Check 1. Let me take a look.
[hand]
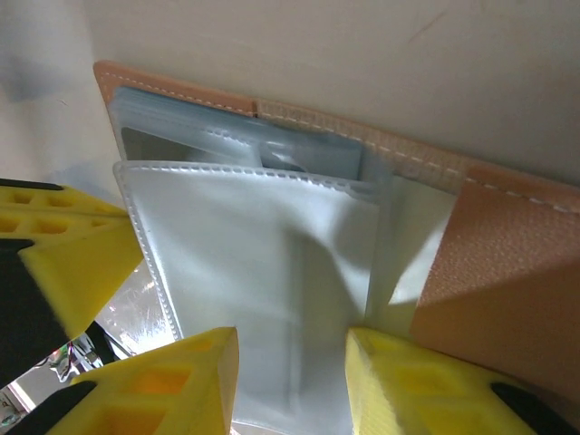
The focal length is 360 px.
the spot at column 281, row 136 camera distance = 7.0cm.
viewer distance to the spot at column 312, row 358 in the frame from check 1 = 9.9cm.
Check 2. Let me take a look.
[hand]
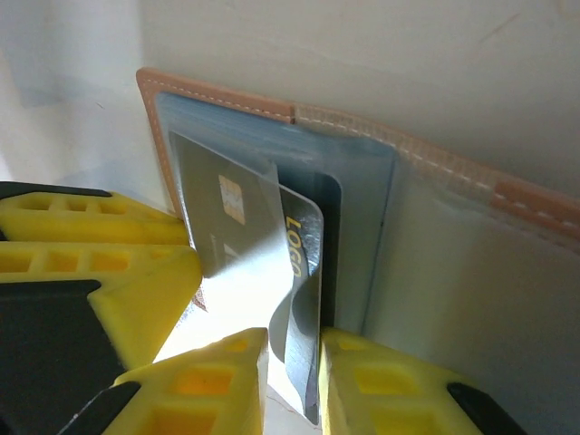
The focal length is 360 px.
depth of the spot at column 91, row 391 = 9.8cm.
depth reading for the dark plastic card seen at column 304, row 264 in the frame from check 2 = 8.5cm.
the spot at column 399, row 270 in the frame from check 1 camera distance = 7.2cm.
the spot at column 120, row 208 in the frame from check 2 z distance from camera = 13.3cm.
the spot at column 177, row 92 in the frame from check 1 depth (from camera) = 8.6cm.
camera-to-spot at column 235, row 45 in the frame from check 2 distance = 8.7cm.
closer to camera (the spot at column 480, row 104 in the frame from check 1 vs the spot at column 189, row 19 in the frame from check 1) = The spot at column 480, row 104 in the frame from check 1.
